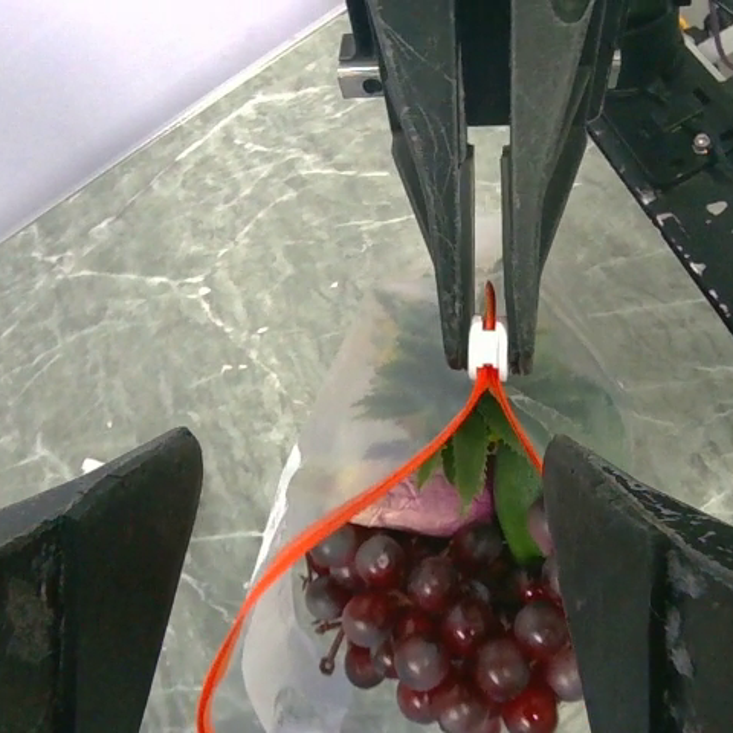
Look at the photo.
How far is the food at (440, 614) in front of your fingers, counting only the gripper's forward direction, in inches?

0.3 in.

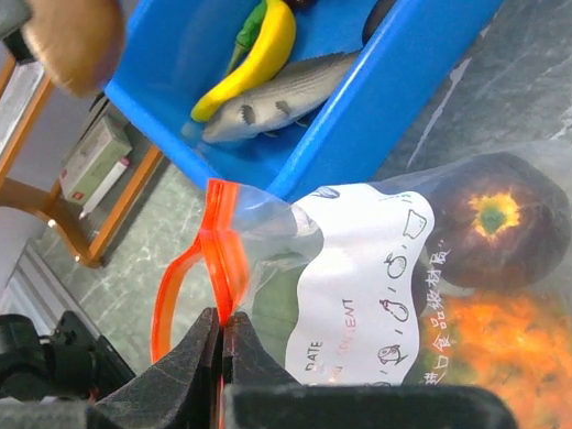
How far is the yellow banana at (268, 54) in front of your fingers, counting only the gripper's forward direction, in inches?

15.6 in.

